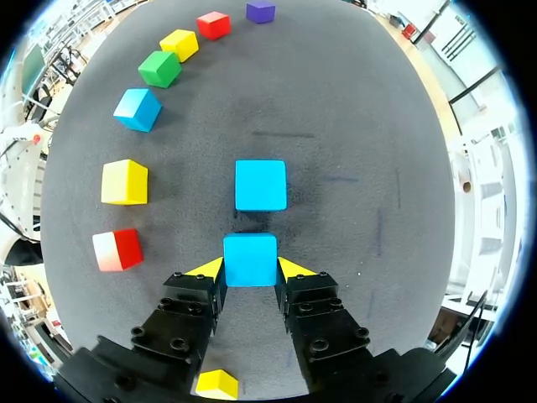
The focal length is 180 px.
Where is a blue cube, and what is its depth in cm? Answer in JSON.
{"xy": [250, 253], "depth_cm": 9.0}
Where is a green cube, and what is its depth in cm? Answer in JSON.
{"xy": [159, 69], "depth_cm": 11.6}
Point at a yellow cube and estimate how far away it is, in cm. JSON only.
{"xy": [123, 188], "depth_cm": 9.8}
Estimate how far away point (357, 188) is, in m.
0.134
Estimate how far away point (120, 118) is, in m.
0.110
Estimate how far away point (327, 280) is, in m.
0.072
